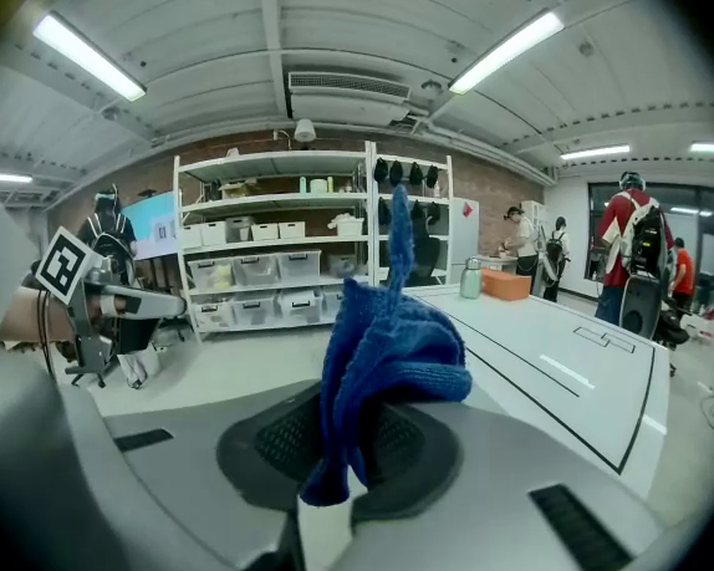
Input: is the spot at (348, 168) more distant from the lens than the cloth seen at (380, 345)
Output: yes
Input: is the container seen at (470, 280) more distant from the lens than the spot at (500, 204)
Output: no
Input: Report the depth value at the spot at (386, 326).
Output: 7.1 cm
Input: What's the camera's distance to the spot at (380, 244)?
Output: 211.1 cm
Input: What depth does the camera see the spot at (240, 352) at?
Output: 161.6 cm
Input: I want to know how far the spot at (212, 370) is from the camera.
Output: 133.4 cm
